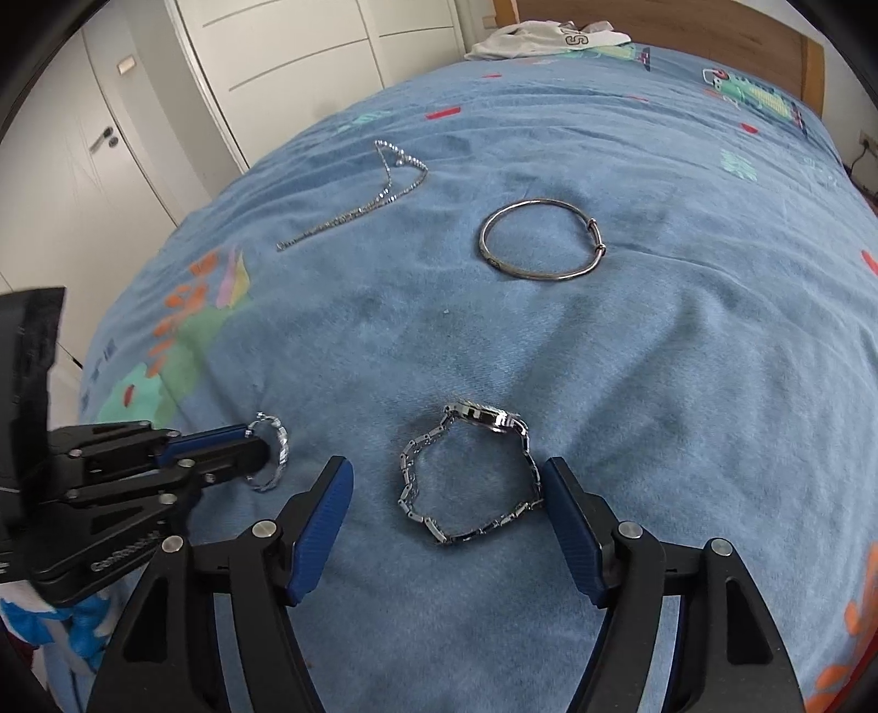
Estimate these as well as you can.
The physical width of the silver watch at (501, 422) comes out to 47 mm.
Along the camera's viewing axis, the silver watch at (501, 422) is 111 mm out.
